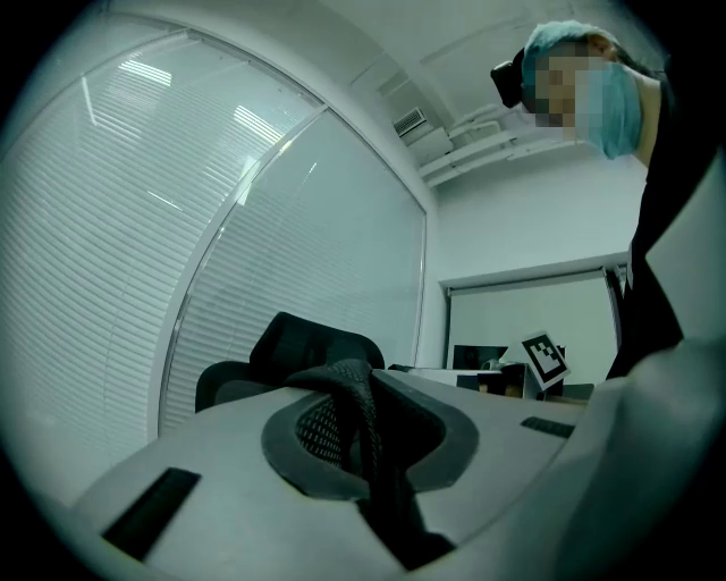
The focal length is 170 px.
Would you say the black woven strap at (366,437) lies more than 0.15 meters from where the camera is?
No.
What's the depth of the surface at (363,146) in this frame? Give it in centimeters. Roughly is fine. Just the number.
93
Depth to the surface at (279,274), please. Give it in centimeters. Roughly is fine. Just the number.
52
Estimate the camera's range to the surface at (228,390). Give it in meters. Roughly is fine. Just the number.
0.27
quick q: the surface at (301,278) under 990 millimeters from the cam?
Yes.
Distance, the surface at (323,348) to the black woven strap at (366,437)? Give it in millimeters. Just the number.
390
